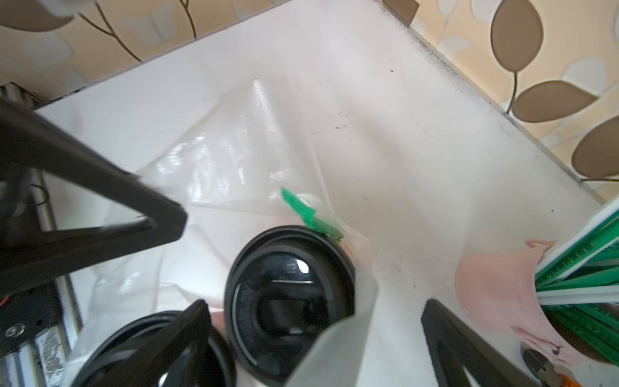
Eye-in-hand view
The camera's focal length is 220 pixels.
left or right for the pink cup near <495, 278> Right!
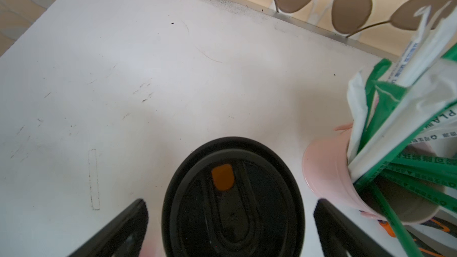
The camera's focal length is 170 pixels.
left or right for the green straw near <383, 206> Right!
